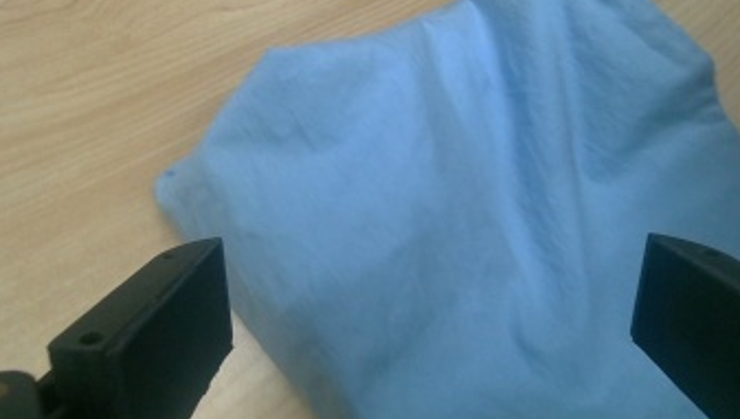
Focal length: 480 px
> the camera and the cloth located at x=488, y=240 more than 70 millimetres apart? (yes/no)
Yes
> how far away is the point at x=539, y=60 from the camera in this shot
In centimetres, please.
It's about 19.0 centimetres away.
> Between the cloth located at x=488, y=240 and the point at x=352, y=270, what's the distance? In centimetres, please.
Around 5.3 centimetres, point to point.
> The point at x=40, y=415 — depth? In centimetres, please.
Around 5.5 centimetres.
